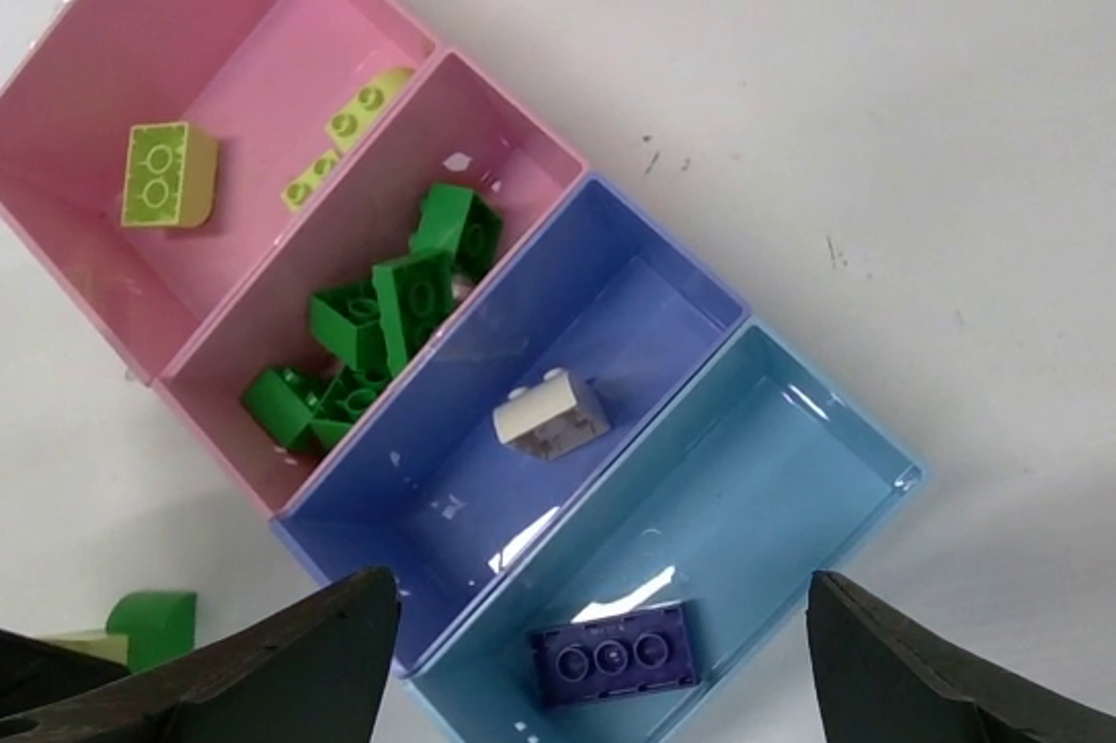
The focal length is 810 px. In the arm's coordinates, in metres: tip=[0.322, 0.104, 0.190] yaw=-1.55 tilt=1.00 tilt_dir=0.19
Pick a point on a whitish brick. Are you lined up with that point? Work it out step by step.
Whitish brick: at (550, 415)
Spot straight below the gripper: (726, 581)
Error right in the picture ≈ -0.055 m
Error up in the picture ≈ 0.058 m
Picture right, in the arm's axes = (cos(yaw), sin(yaw)) = (cos(-1.55), sin(-1.55)) = (0.021, -1.000)
Picture up, in the arm's axes = (-sin(yaw), cos(yaw)) = (1.000, 0.021)
Move = error right × picture right + error up × picture up = -0.055 × (0.021, -1.000) + 0.058 × (1.000, 0.021) = (0.057, 0.056) m
New position = tip + move = (0.322, 0.104) + (0.057, 0.056) = (0.379, 0.160) m
Length of the move = √(0.057² + 0.056²) = 0.080 m
Lined up (within 0.02 m)? 0.080 ≥ 0.02, so no
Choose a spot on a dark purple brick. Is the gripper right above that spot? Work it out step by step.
Dark purple brick: at (616, 661)
Spot straight below the gripper: (726, 581)
Error right in the picture ≈ -0.042 m
Error up in the picture ≈ -0.031 m
Picture right, in the arm's axes = (cos(yaw), sin(yaw)) = (cos(-1.55), sin(-1.55)) = (0.021, -1.000)
Picture up, in the arm's axes = (-sin(yaw), cos(yaw)) = (1.000, 0.021)
Move = error right × picture right + error up × picture up = -0.042 × (0.021, -1.000) + (-0.031) × (1.000, 0.021) = (-0.032, 0.041) m
New position = tip + move = (0.322, 0.104) + (-0.032, 0.041) = (0.290, 0.145) m
Length of the move = √((-0.032)² + 0.041²) = 0.052 m
Lined up (within 0.02 m)? 0.052 ≥ 0.02, so no
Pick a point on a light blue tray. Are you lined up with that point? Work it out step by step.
Light blue tray: at (817, 481)
Spot straight below the gripper: (726, 581)
Error right in the picture ≈ 0.035 m
Error up in the picture ≈ 0.038 m
Picture right, in the arm's axes = (cos(yaw), sin(yaw)) = (cos(-1.55), sin(-1.55)) = (0.021, -1.000)
Picture up, in the arm's axes = (-sin(yaw), cos(yaw)) = (1.000, 0.021)
Move = error right × picture right + error up × picture up = 0.035 × (0.021, -1.000) + 0.038 × (1.000, 0.021) = (0.039, -0.034) m
New position = tip + move = (0.322, 0.104) + (0.039, -0.034) = (0.361, 0.070) m
Length of the move = √(0.039² + (-0.034)²) = 0.052 m
Lined up (within 0.02 m)? 0.052 ≥ 0.02, so no
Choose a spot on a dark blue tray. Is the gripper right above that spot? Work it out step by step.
Dark blue tray: at (632, 329)
Spot straight below the gripper: (726, 581)
Error right in the picture ≈ -0.038 m
Error up in the picture ≈ 0.103 m
Picture right, in the arm's axes = (cos(yaw), sin(yaw)) = (cos(-1.55), sin(-1.55)) = (0.021, -1.000)
Picture up, in the arm's axes = (-sin(yaw), cos(yaw)) = (1.000, 0.021)
Move = error right × picture right + error up × picture up = -0.038 × (0.021, -1.000) + 0.103 × (1.000, 0.021) = (0.102, 0.040) m
New position = tip + move = (0.322, 0.104) + (0.102, 0.040) = (0.424, 0.144) m
Length of the move = √(0.102² + 0.040²) = 0.110 m
Lined up (within 0.02 m)? 0.110 ≥ 0.02, so no
